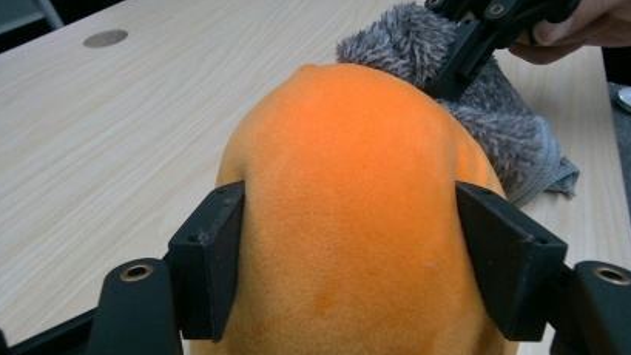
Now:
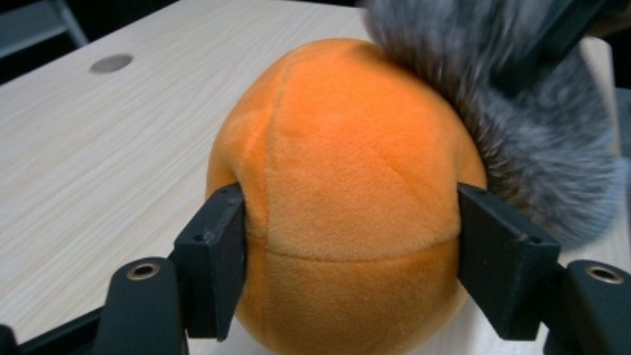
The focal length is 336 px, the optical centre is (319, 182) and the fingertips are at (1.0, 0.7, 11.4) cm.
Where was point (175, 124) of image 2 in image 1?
[178, 94]
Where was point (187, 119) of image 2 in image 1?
[190, 90]
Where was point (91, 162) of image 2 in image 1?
[94, 131]
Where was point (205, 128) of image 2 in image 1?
[209, 99]
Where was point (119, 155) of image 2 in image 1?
[123, 123]
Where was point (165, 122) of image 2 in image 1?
[168, 93]
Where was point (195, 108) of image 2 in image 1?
[197, 80]
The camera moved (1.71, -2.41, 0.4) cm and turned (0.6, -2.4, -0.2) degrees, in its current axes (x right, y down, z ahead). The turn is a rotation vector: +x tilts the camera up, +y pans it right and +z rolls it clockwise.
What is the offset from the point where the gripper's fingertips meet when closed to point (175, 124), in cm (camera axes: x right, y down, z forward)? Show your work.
Match in image 1: (178, 94)
Lens distortion: small
Without the rotation = (178, 94) rotated by (-0.6, 2.4, 0.2) degrees = (195, 99)
Parallax in y = 99 - 124 = -25 px
Pixels from centre = 99 - 182 = -83 px
Depth = (focal length * move down - pixels from centre * move ahead) / parallax = (336 * (-2.41) - (-83) * 0.4) / (-25) = (-809.76 - (-33.2)) / (-25) = -776.56 / (-25) = 31.1 cm
Right of the camera = (x - centre x) * depth / focal length = (175 - 319) * 31.1 / 336 = -13.3 cm
Down from the camera = (y - centre y) * depth / focal length = (124 - 182) * 31.1 / 336 = -5.4 cm
From the fingertips = (right, down, depth) - fingertips = (-13.3, -5.4, 31.1) - (1.0, 0.7, 11.4) = (-14.3, -6.1, 19.7) cm
Between the fingers? no
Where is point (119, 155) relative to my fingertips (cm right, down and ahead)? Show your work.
Match in image 1: (123, 123)
Lens distortion: small
Without the rotation = (123, 123) rotated by (-0.6, 2.4, 0.2) degrees = (142, 127)
Parallax in y = 127 - 155 = -28 px
Pixels from centre = 127 - 182 = -55 px
Depth = (focal length * move down - pixels from centre * move ahead) / parallax = (336 * (-2.41) - (-55) * 0.4) / (-28) = (-809.76 - (-22)) / (-28) = -787.76 / (-28) = 28.1 cm
Right of the camera ~ -16.9 cm
Down from the camera ~ -2.3 cm
From the fingertips = (right, down, depth) - fingertips = (-16.9, -2.3, 28.1) - (1.0, 0.7, 11.4) = (-17.9, -3.0, 16.7) cm
Between the fingers? no
